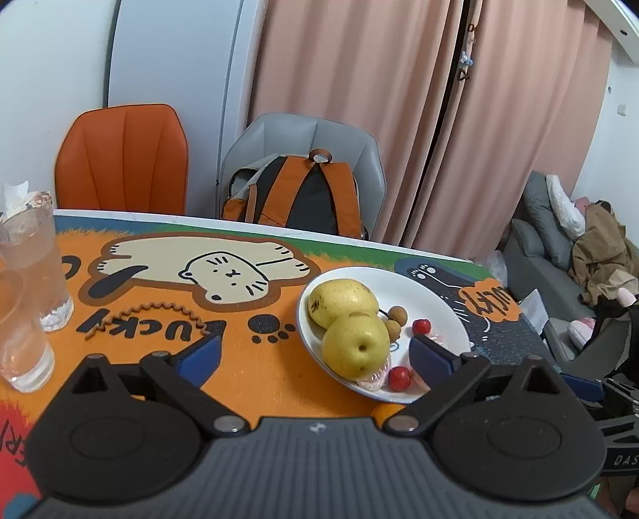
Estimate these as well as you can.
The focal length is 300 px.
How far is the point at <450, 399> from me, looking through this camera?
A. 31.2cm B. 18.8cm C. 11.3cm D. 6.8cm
D. 6.8cm

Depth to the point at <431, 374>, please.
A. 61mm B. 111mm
B. 111mm

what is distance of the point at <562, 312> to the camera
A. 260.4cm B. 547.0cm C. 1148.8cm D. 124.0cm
D. 124.0cm

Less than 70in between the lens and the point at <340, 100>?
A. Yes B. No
A. Yes

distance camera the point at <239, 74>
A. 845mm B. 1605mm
A. 845mm

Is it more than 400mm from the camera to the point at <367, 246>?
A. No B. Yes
B. Yes

